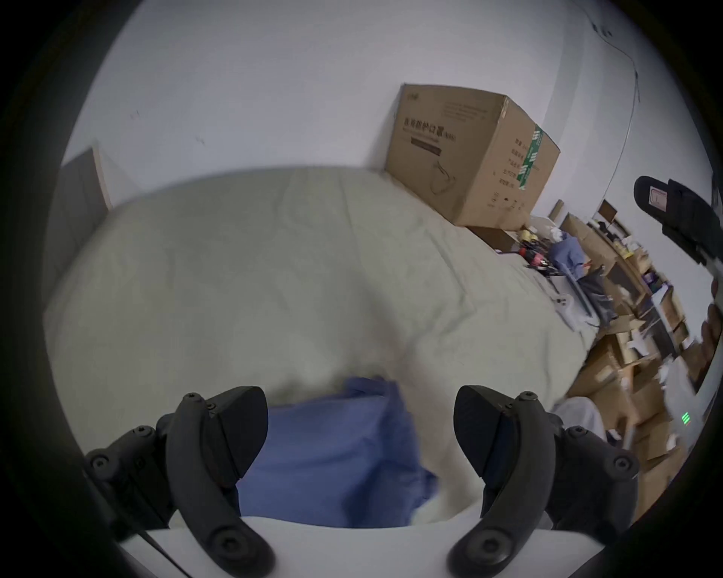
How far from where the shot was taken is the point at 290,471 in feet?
0.539

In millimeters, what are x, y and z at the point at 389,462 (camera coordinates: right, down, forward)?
(30, 195, 188)

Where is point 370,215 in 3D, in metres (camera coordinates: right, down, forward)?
(0.024, -0.214, 0.593)

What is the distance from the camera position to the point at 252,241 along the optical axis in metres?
0.425

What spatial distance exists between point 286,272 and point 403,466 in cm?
35.8

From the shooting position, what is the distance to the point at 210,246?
392 millimetres

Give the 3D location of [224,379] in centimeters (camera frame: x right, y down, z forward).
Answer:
(-18.2, 12.0, 22.9)

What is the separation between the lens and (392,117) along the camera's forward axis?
0.850 m

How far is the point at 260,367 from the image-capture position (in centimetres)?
25.5

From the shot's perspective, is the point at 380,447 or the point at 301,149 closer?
the point at 380,447

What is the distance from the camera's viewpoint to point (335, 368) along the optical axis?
0.277 metres

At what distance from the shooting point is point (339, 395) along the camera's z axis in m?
0.251

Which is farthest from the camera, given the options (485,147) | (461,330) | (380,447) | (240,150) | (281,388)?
(240,150)

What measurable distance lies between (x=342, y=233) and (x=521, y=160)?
722mm

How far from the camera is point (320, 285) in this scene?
376 mm

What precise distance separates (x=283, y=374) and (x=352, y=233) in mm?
365

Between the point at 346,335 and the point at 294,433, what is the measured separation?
0.538ft

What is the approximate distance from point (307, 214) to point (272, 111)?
615 millimetres

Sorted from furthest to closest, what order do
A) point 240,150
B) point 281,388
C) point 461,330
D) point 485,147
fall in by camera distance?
point 240,150 → point 485,147 → point 461,330 → point 281,388

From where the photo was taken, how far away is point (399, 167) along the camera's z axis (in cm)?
92.4

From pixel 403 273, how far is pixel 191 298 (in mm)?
415

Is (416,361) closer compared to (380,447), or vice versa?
(380,447)

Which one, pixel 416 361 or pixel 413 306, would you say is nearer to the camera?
pixel 416 361
